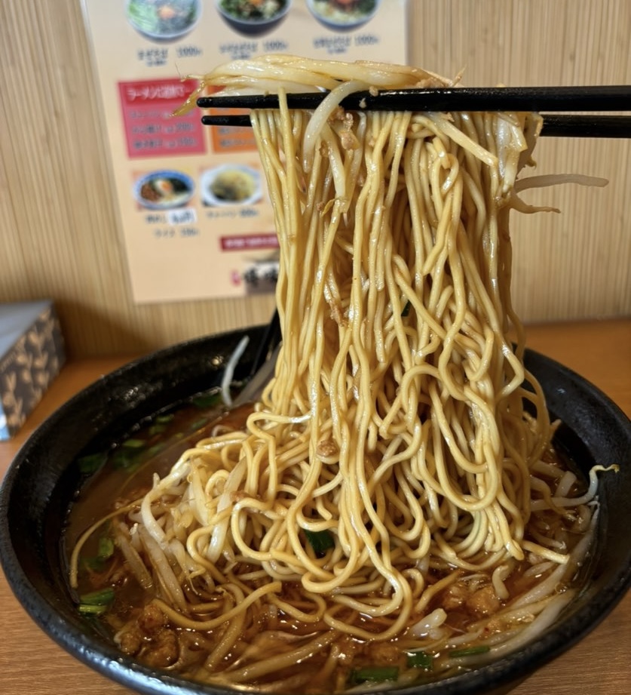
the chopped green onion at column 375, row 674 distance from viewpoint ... 35 cm.
